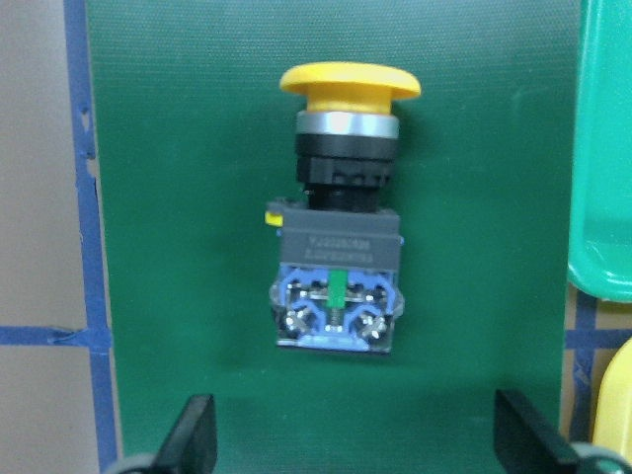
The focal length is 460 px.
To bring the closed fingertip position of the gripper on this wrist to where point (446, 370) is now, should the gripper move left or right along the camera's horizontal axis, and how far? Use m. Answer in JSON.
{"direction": "right", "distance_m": 0.031}

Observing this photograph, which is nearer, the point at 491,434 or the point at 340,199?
the point at 340,199

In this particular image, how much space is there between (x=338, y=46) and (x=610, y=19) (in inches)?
5.53

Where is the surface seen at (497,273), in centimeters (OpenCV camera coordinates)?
(5.7, 1.1, 14.6)

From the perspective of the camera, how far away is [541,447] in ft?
0.373

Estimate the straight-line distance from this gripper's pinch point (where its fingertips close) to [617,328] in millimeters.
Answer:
142

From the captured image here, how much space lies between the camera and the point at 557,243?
0.473ft

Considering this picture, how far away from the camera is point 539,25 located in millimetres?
136

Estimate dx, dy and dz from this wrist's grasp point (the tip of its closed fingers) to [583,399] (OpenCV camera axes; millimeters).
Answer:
(116, 21, 60)

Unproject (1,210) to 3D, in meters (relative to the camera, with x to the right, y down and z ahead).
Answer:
(-0.152, -0.013, 0.219)

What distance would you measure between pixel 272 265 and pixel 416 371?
0.059 metres

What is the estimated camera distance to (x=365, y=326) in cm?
12.8

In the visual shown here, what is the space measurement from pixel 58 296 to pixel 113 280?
3.88 inches

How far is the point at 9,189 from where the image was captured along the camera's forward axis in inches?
8.58

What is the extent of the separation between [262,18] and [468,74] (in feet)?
0.212

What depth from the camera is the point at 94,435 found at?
9.19 inches

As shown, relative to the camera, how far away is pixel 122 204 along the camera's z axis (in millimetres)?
145

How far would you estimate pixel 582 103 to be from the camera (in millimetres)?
181

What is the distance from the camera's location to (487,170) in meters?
0.142

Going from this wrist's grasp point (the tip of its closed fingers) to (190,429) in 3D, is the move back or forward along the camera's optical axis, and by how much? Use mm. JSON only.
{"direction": "back", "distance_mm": 37}

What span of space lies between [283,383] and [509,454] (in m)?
0.071

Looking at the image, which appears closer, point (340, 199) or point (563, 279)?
point (340, 199)

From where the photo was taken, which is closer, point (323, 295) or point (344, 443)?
point (323, 295)

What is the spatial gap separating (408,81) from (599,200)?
0.137 m

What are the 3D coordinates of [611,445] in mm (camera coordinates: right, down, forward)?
(124, 88, 193)
